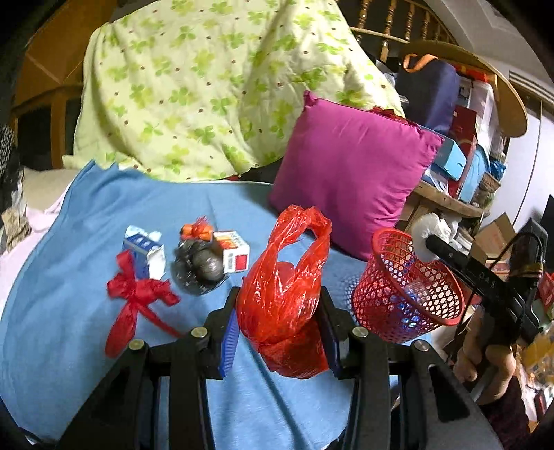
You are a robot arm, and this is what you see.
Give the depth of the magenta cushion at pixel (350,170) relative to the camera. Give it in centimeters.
The magenta cushion at pixel (350,170) sits about 43.7 cm away.
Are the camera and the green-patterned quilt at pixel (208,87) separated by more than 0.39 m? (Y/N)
Y
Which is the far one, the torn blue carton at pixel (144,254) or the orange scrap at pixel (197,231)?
The orange scrap is more distant.
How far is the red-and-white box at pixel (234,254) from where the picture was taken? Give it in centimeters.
35.3 cm.
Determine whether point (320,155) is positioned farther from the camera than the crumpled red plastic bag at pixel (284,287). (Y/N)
Y
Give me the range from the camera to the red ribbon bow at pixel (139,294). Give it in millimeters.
267 mm or so.
